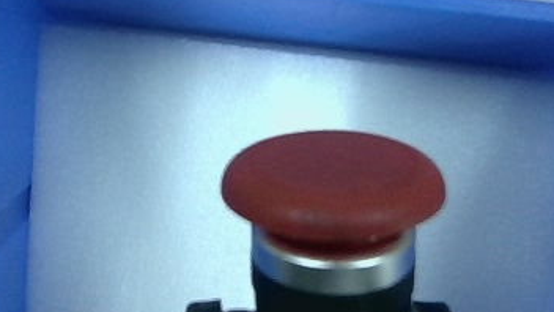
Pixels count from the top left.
The overall length of the red button near (x=331, y=193) works out to 40 mm.
